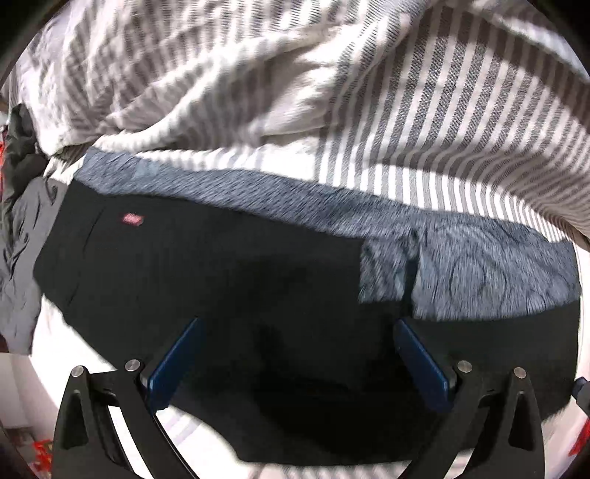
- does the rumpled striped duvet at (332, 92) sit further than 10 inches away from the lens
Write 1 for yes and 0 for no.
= 0
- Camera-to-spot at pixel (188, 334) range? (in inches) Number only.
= 3.4
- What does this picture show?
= It shows a gripper held over a black and grey-blue piece of clothing on striped bedding.
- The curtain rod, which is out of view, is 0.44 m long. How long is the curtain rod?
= 0.44 m
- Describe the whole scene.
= A black garment with a grey-blue band along one edge lies spread out on striped, rumpled bedding. Two dark gripper jaws with blue pads reach in from the bottom of the view. Some dark grey fabric and bits of red show at the left edge.
